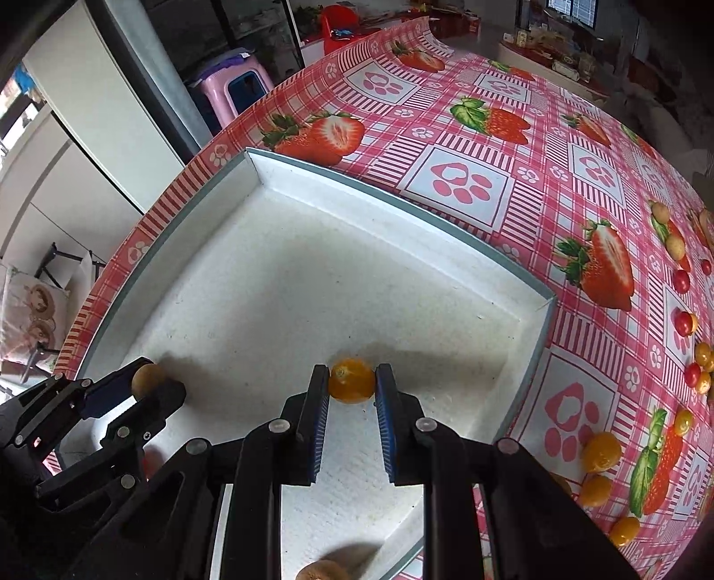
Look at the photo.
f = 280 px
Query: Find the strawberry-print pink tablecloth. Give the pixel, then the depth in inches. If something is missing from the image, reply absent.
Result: (491, 147), 7.3 inches
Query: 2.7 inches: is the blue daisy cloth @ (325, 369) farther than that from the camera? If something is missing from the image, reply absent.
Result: absent
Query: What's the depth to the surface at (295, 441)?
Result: I'd say 2.8 inches.
